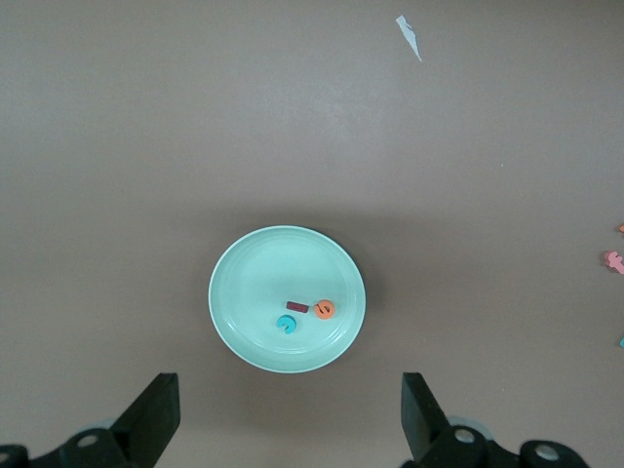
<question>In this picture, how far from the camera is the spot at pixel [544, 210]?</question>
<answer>About 466mm</answer>
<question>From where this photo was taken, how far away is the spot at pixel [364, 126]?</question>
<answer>About 453mm</answer>
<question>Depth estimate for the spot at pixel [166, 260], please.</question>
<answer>About 497mm</answer>
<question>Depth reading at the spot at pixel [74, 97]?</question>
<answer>About 457mm</answer>
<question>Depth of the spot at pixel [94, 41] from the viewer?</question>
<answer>About 442mm</answer>
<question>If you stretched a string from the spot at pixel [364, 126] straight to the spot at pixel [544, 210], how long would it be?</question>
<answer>About 247mm</answer>
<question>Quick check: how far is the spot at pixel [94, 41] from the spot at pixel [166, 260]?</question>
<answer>About 276mm</answer>
